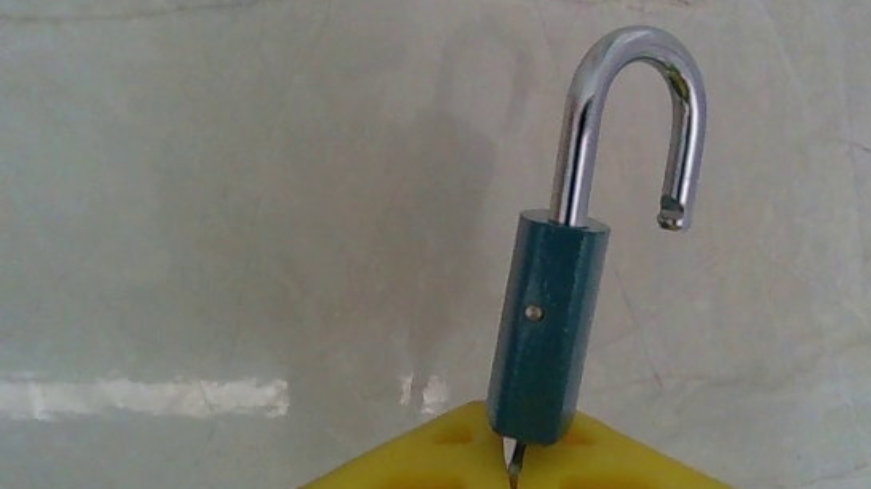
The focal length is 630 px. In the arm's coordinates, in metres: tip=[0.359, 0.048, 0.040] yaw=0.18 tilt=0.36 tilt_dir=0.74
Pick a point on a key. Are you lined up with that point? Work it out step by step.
Key: pixel (512, 456)
Spot straight below the gripper: (467, 351)
Gap right in the picture ≈ -0.004 m
Gap up in the picture ≈ 0.009 m, after correcting for the viewing angle (in raw pixels, the point is below the landing spot)
Picture right, in the arm's axes = (cos(yaw), sin(yaw)) = (cos(0.18), sin(0.18)) = (0.984, 0.179)
Picture up, in the arm's axes = (-sin(yaw), cos(yaw)) = (-0.179, 0.984)
Move = gap right * picture right + gap up * picture up = -0.004 * (0.984, 0.179) + 0.009 * (-0.179, 0.984) = (-0.006, 0.008) m
New position = tip + move = (0.359, 0.048) + (-0.006, 0.008) = (0.353, 0.056) m
Distance to move = sqrt((-0.006)^2 + 0.008^2) = 0.010 m
Lined up (within 0.02 m)? 0.010 < 0.02, so yes
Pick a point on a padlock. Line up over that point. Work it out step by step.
Padlock: pixel (547, 329)
Spot straight below the gripper: (467, 351)
Gap right in the picture ≈ -0.001 m
Gap up in the picture ≈ 0.027 m
Picture right, in the arm's axes = (cos(yaw), sin(yaw)) = (cos(0.18), sin(0.18)) = (0.984, 0.179)
Picture up, in the arm's axes = (-sin(yaw), cos(yaw)) = (-0.179, 0.984)
Move = gap right * picture right + gap up * picture up = -0.001 * (0.984, 0.179) + 0.027 * (-0.179, 0.984) = (-0.006, 0.026) m
New position = tip + move = (0.359, 0.048) + (-0.006, 0.026) = (0.353, 0.074) m
Distance to move = sqrt((-0.006)^2 + 0.026^2) = 0.027 m
Lined up to begin with (within 0.02 m)? 0.027 >= 0.02, so no
